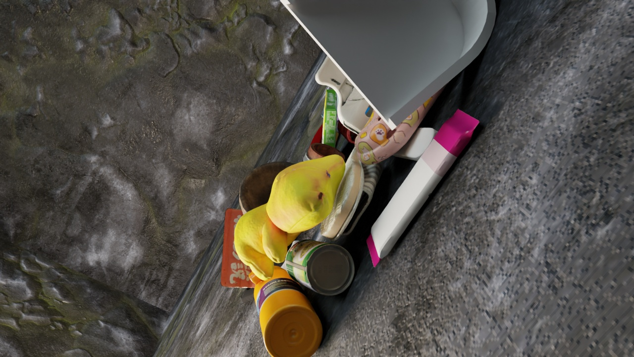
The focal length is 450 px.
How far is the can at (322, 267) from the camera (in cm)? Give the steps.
Edge pixels: (289, 248), (351, 282)
Physical size ~ 9.8 cm
Size in the image = sqrt((351 - 289)**2 + (282 - 248)**2) = 71 px
Depth = focal length * physical size / size in the image = 450 * 9.8 / 71 = 62.1 cm
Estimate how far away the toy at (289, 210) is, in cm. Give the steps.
Edge pixels: (340, 156), (242, 262)
Physical size ~ 20.2 cm
Size in the image = sqrt((340 - 242)**2 + (262 - 156)**2) = 144 px
Depth = focal length * physical size / size in the image = 450 * 20.2 / 144 = 63.1 cm
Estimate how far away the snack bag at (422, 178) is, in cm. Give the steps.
Edge pixels: (469, 114), (369, 253)
Physical size ~ 19.7 cm
Size in the image = sqrt((469 - 369)**2 + (253 - 114)**2) = 171 px
Depth = focal length * physical size / size in the image = 450 * 19.7 / 171 = 51.8 cm
